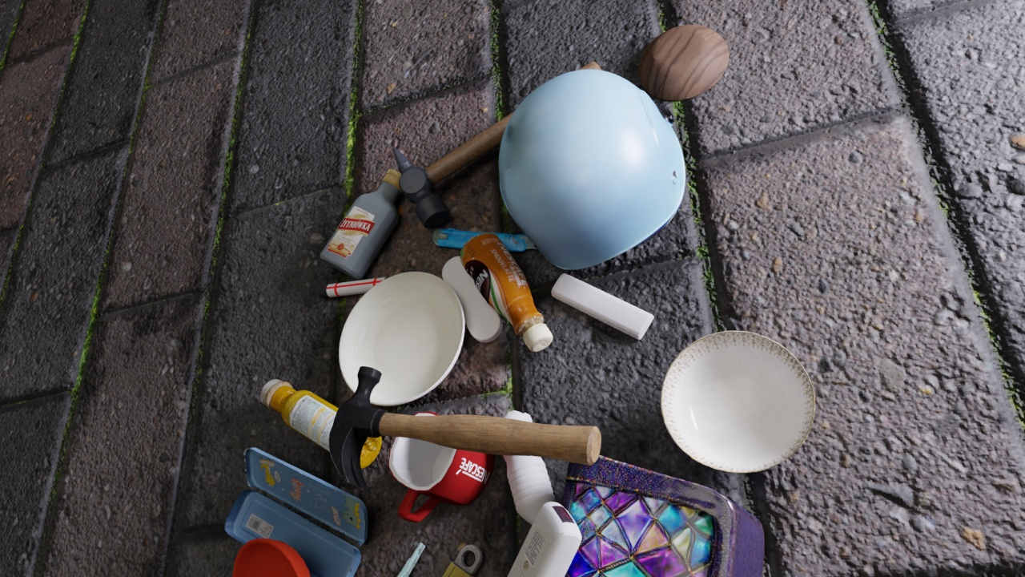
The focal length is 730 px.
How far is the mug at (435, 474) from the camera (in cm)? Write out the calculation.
Edge pixels: (388, 465), (493, 465)
Actual span ≈ 11.7 cm
Apparent span = 493 - 388 = 105 px
Depth = focal length * actual span / apparent span = 730 * 11.7 / 105 = 81.3 cm
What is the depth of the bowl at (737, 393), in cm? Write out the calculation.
Edge pixels: (660, 401), (815, 401)
Actual span ≈ 15.7 cm
Apparent span = 815 - 660 = 155 px
Depth = focal length * actual span / apparent span = 730 * 15.7 / 155 = 73.9 cm
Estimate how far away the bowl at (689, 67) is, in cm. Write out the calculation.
Edge pixels: (640, 62), (729, 62)
Actual span ≈ 11.6 cm
Apparent span = 729 - 640 = 89 px
Depth = focal length * actual span / apparent span = 730 * 11.6 / 89 = 95.1 cm
